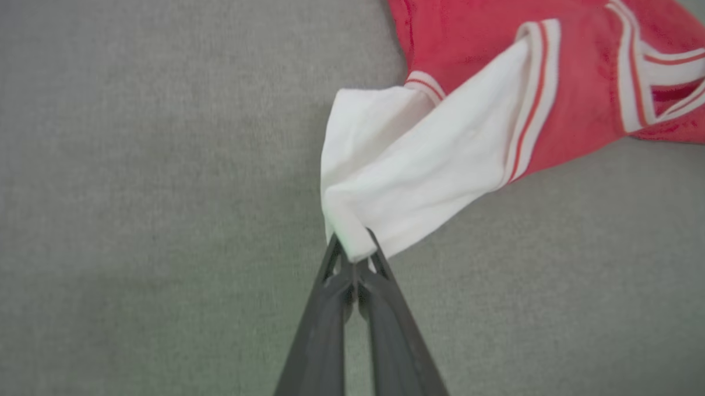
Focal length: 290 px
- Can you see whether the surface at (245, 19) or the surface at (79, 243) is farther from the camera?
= surface at (245, 19)
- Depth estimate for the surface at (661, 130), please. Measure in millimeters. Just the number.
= 203
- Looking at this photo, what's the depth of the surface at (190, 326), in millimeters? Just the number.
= 141
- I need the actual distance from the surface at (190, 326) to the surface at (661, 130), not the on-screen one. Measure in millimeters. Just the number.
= 340
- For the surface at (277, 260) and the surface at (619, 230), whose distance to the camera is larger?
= surface at (619, 230)
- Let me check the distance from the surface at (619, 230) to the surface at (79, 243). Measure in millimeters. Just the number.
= 324
